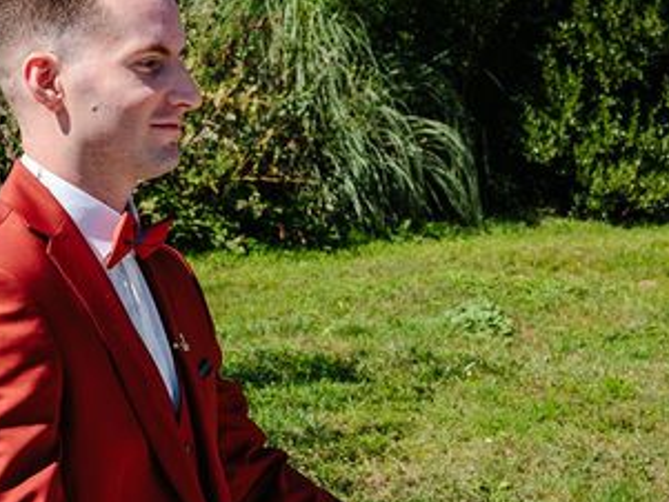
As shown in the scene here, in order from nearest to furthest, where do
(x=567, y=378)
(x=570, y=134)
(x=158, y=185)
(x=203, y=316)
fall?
(x=203, y=316) → (x=567, y=378) → (x=158, y=185) → (x=570, y=134)

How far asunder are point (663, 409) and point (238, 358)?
3.04 metres

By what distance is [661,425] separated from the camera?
25.0ft

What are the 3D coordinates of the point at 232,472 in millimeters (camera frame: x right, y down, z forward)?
(-217, 471, 2757)

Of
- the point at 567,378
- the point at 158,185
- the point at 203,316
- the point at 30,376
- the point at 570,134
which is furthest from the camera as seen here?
the point at 570,134

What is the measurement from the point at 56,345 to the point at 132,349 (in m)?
0.14

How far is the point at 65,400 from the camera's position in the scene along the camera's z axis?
80.4 inches

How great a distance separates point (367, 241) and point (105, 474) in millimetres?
12328

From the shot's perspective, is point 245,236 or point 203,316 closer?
point 203,316

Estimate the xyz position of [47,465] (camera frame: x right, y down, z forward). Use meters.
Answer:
(-0.42, 0.32, 1.93)

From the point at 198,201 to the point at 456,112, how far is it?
3.94 m

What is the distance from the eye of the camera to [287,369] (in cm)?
890

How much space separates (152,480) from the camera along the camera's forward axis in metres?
2.11

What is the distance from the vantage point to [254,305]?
436 inches

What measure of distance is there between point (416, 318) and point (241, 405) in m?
7.47

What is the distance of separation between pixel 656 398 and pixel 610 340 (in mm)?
1517

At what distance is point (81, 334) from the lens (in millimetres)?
2078

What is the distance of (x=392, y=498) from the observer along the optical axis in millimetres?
6635

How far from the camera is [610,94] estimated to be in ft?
54.1

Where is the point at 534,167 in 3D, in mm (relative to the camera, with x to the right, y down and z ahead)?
(2648, -1107, 17084)

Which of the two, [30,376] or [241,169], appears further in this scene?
[241,169]

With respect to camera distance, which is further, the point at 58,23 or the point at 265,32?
the point at 265,32

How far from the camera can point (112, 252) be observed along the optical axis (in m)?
2.24
